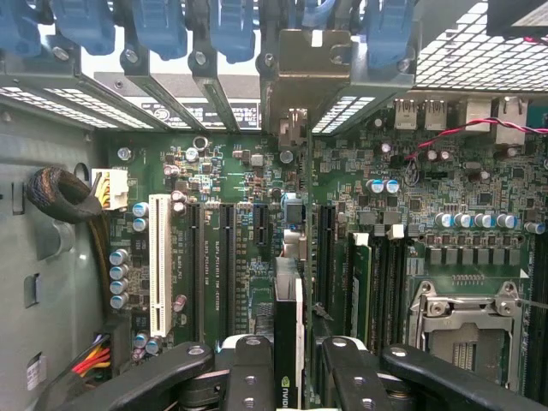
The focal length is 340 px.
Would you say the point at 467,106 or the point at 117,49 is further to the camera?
the point at 467,106

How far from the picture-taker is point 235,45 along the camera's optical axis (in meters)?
0.090

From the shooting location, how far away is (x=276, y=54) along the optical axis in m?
0.098

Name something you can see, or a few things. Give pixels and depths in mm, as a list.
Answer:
- gpu [284, 335]: 122 mm

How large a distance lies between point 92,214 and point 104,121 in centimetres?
5.0

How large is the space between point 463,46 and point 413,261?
0.135 meters

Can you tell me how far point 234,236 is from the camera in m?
0.211

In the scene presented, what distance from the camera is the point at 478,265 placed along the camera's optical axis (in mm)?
218

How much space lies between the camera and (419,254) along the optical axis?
0.710 feet

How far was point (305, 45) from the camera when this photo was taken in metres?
0.096

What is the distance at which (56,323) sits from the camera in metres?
0.171

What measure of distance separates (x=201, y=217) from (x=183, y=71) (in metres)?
0.117

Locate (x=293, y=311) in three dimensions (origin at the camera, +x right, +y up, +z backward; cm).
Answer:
(0.7, -3.7, -12.2)

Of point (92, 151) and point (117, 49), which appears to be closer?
point (117, 49)

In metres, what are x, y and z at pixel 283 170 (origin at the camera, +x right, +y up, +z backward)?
(0.007, 0.024, -0.212)

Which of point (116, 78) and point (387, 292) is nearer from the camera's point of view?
point (116, 78)

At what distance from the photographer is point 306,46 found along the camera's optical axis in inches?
3.80

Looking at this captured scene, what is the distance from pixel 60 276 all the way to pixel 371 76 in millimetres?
175
